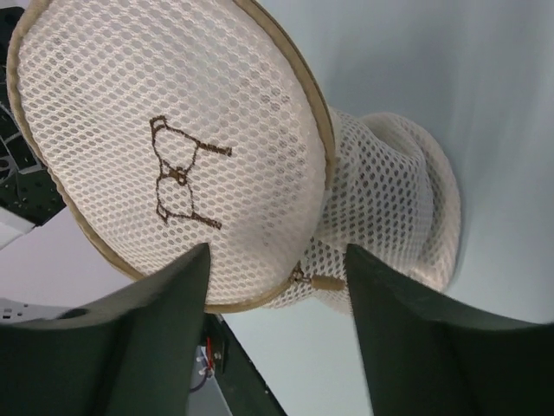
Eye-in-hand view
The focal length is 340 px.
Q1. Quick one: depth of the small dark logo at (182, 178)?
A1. 163 mm

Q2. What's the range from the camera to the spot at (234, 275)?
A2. 173 mm

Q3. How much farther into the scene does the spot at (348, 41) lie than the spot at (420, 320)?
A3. 225 mm

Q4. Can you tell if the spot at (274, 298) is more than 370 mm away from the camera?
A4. no

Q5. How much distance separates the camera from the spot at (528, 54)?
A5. 174 mm

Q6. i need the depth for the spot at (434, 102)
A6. 222 mm

